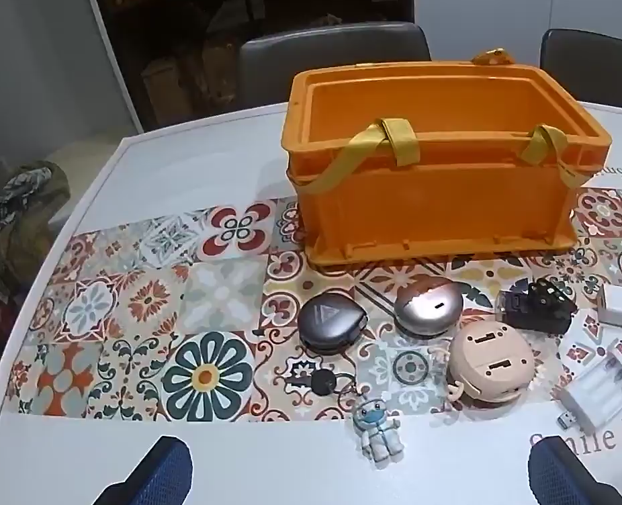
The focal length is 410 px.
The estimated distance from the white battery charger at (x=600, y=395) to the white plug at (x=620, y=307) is 9 centimeters.
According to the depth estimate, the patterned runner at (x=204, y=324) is 40 centimeters from the camera.
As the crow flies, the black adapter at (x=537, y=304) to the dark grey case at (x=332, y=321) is 18 centimeters.
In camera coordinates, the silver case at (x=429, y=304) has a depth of 34 centimeters.
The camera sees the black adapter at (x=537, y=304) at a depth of 32 centimeters.
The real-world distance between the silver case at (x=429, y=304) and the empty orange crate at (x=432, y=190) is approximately 10 centimeters.
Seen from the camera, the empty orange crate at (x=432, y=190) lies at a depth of 35 centimeters.
